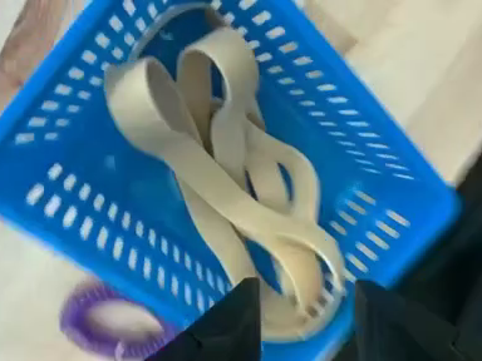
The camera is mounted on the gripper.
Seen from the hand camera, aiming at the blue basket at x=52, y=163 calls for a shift up.
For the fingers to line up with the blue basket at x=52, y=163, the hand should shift 99 mm to the left.
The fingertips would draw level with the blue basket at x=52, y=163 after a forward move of 68 mm.
